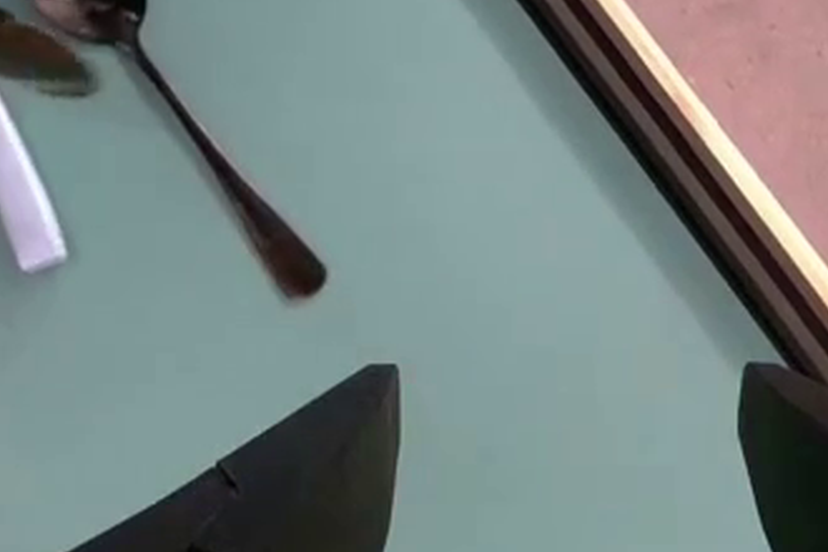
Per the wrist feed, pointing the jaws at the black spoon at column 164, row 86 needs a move up.
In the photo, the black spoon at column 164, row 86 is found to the left of the gripper.
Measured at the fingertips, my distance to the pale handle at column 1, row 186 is 256 mm.
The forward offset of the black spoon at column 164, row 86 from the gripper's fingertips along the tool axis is 210 mm.
